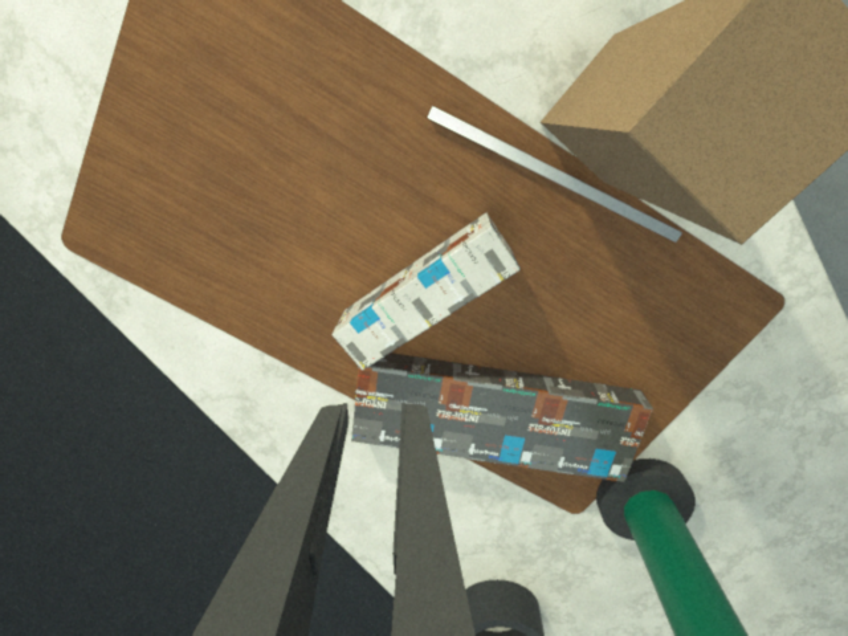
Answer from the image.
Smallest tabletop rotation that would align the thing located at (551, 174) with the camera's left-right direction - 25 deg
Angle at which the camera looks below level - 67 deg
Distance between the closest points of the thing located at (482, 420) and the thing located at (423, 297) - 0.8 centimeters
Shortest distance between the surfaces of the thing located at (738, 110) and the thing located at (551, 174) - 0.7 centimeters
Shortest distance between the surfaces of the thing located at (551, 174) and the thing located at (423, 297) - 4.4 centimeters
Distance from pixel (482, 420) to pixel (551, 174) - 21.4 centimeters
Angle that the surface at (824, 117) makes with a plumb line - 90 deg
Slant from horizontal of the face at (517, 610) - 90 deg
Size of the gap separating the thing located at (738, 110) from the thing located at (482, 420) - 17.4 centimeters
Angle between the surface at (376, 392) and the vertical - 90 deg
